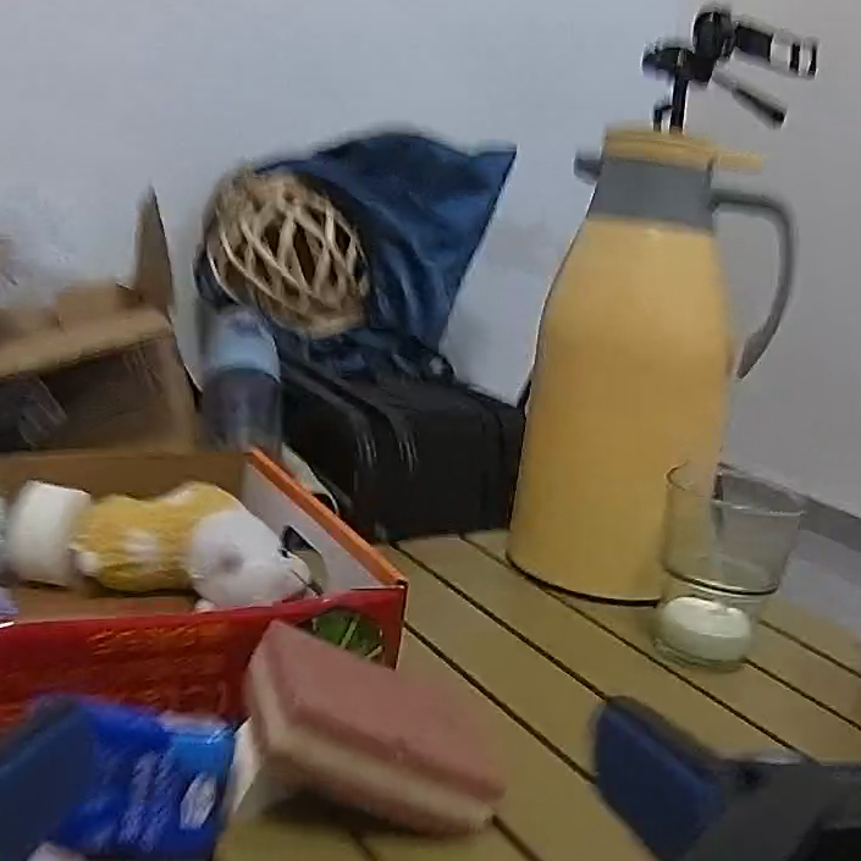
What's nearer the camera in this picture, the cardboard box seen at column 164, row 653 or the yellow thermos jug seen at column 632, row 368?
That's the cardboard box.

